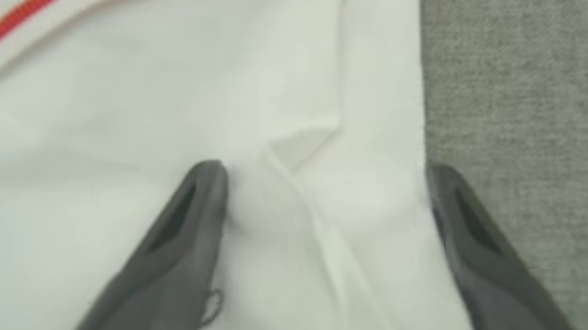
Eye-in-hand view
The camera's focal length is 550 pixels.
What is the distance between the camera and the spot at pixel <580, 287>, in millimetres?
85 mm
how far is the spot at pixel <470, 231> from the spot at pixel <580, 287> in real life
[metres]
0.018 m
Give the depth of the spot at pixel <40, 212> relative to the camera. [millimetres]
102 mm
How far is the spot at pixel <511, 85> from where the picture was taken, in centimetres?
10.2 cm
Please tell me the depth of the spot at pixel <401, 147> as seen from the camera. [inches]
3.9 in
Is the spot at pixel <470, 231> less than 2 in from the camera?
no
